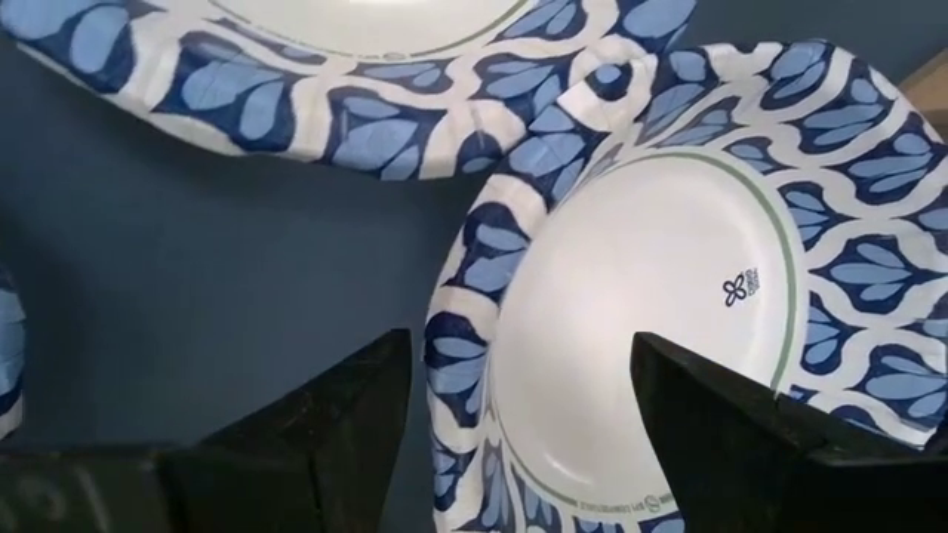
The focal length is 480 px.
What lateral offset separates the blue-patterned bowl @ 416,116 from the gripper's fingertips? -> About 2.3 centimetres to the left, I think.
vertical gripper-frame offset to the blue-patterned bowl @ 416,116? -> Looks like 5.1 centimetres up.
